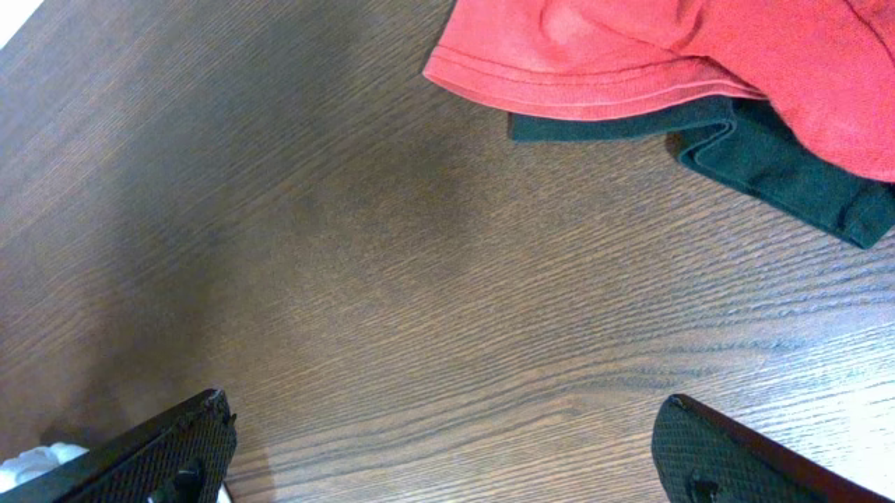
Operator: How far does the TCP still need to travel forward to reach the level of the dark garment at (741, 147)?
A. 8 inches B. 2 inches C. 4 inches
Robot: C. 4 inches
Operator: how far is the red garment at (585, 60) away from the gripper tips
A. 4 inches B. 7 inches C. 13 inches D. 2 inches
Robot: B. 7 inches
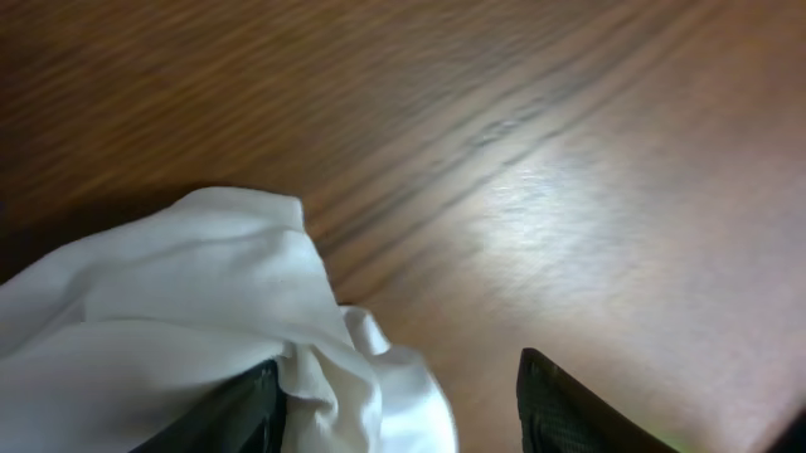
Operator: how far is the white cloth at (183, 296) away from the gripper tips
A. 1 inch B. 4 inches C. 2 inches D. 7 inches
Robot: C. 2 inches
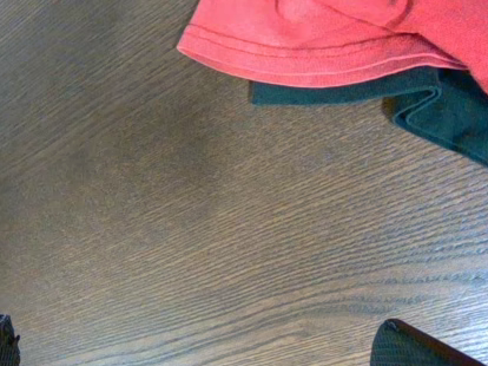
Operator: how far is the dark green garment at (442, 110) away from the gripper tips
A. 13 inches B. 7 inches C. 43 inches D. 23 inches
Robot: B. 7 inches
